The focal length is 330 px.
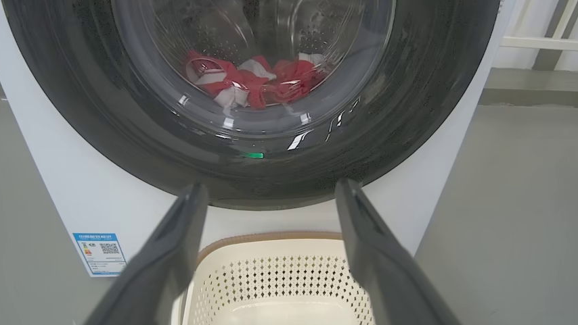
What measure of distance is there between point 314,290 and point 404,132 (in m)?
0.344

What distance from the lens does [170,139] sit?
1.343 ft

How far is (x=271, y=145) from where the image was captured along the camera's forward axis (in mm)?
437

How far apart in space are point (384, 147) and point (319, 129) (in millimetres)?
86

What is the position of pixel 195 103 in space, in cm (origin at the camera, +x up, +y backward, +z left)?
(8.0, -44.7, 12.8)

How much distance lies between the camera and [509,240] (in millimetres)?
754

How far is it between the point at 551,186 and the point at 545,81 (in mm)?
784

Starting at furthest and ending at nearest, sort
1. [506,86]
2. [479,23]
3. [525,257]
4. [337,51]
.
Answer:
[506,86], [525,257], [337,51], [479,23]

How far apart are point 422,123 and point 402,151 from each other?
43 millimetres

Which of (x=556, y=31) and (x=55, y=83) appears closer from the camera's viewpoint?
(x=55, y=83)

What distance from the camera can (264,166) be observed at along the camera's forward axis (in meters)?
0.434

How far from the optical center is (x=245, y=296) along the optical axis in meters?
0.589

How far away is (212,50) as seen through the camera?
465mm

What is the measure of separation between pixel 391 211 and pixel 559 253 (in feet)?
1.587

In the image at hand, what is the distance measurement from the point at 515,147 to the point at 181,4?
1142 millimetres

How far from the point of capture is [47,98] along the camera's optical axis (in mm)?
388

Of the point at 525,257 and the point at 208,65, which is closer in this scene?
the point at 208,65

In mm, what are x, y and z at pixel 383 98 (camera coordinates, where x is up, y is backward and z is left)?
(75, -395, -112)

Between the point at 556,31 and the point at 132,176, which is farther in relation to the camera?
the point at 556,31

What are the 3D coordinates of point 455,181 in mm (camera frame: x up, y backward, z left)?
(-54, -926, -463)

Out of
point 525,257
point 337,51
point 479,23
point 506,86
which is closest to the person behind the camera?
point 479,23

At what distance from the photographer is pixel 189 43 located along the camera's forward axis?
0.463 meters

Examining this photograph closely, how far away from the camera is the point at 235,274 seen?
22.18 inches
